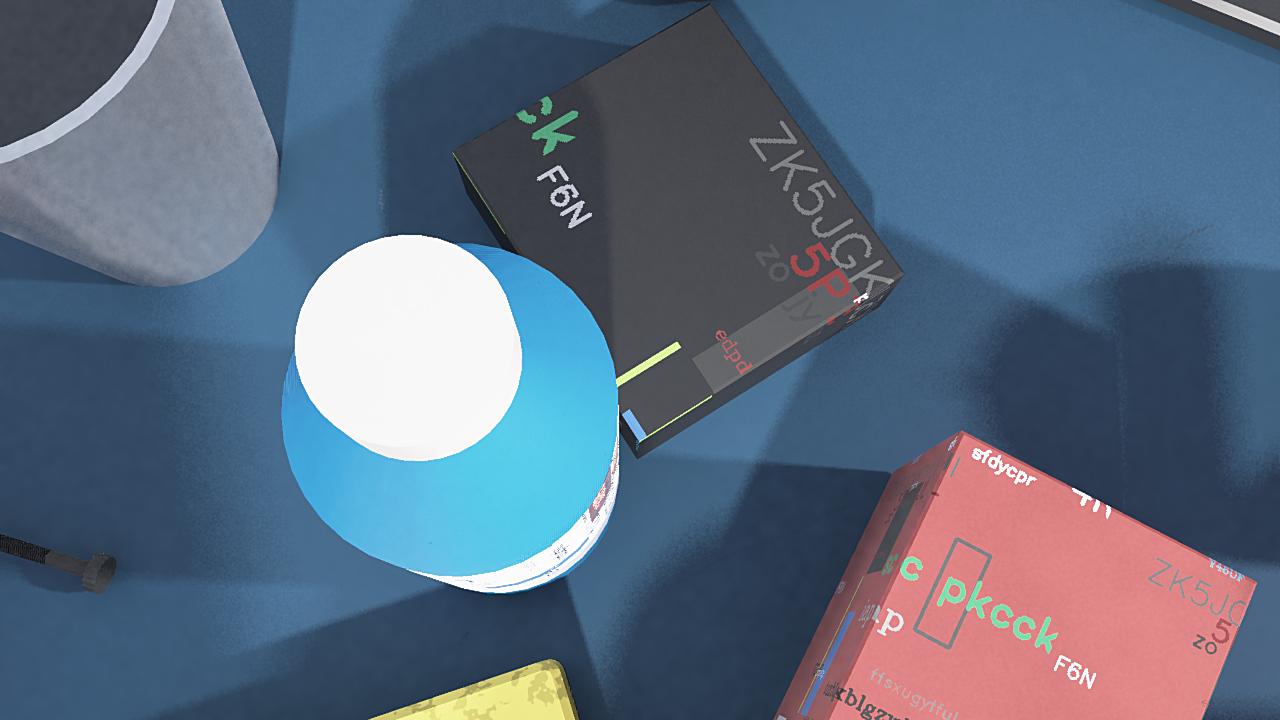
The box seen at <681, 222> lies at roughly 28.7 cm from the camera.
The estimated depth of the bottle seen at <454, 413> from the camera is 15.8 cm.
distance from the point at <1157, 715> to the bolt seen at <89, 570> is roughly 24.3 cm
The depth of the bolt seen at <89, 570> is 28.5 cm.
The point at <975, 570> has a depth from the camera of 23.6 cm.
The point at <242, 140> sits 27.5 cm from the camera.
